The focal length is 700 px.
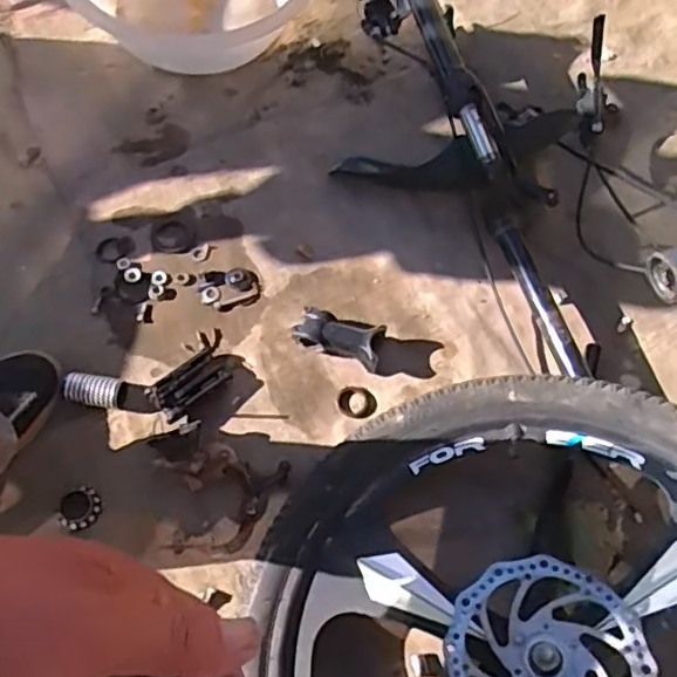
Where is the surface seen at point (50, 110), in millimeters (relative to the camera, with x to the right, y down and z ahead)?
(-364, -289, 882)

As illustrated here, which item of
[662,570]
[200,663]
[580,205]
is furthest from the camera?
[580,205]

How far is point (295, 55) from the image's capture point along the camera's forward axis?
945 mm

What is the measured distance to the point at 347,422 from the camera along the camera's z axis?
0.761 meters

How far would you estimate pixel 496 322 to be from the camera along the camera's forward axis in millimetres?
824

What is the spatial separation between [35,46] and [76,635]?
2.963 feet

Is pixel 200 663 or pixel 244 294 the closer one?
pixel 200 663

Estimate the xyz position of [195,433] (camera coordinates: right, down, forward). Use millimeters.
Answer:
(-151, 101, 734)

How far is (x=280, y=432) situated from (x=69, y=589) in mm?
518

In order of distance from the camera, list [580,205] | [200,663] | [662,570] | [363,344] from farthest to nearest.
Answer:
[580,205], [363,344], [662,570], [200,663]

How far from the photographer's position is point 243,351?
786 millimetres

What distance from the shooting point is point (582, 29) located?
1.013 metres

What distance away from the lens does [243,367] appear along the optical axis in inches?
30.26

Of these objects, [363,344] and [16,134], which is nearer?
[363,344]

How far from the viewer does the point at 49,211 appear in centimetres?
83.5

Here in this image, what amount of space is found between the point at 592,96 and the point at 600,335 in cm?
31.3

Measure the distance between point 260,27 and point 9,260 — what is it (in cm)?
40.8

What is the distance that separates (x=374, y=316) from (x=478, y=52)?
0.435 m

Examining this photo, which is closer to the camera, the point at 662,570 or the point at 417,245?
the point at 662,570

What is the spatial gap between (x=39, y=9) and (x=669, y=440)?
0.937 m

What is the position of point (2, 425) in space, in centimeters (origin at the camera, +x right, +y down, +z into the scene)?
(-29.4, 7.6, 60.9)

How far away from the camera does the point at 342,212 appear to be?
0.853 meters

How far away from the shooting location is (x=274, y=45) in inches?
37.21
